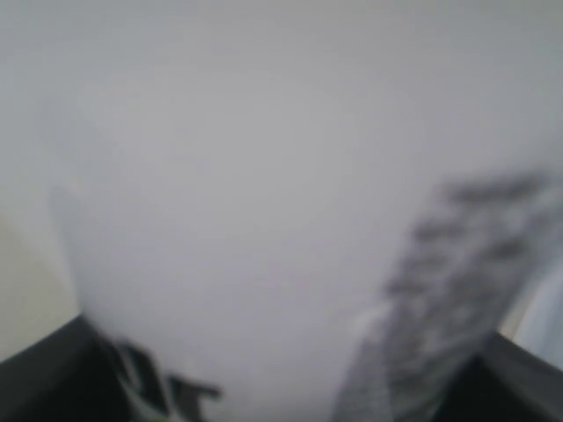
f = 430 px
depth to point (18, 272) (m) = 0.192
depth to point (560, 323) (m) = 0.146
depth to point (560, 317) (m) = 0.147
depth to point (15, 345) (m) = 0.167
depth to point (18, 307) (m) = 0.179
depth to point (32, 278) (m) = 0.189
